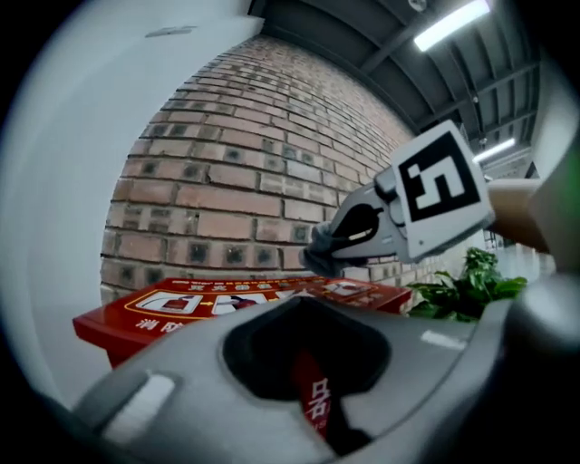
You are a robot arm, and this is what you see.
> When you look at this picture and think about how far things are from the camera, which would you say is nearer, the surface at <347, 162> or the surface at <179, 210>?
The surface at <179, 210>
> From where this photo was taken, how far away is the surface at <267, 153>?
13.3 inches
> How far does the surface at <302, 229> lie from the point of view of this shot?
13.4 inches
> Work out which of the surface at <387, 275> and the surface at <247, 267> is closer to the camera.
The surface at <247, 267>
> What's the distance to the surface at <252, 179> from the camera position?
12.2 inches
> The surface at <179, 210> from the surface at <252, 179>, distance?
6.9 inches
